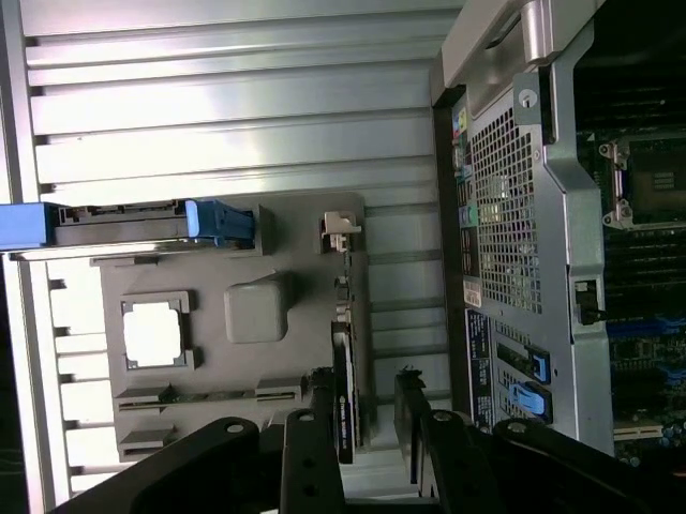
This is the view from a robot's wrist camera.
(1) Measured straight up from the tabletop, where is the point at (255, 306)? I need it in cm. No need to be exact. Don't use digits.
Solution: Fifteen centimetres
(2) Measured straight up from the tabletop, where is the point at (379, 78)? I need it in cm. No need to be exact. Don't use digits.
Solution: Zero centimetres
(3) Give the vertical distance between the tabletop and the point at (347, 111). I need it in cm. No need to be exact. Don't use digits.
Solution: Zero centimetres
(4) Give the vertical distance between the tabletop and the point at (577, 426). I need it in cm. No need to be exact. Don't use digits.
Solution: Seventeen centimetres
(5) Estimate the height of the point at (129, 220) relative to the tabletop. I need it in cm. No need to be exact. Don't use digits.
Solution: Sixteen centimetres
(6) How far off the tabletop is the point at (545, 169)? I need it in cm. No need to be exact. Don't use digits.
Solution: Fifteen centimetres
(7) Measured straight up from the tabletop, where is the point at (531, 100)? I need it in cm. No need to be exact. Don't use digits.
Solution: Fifteen centimetres
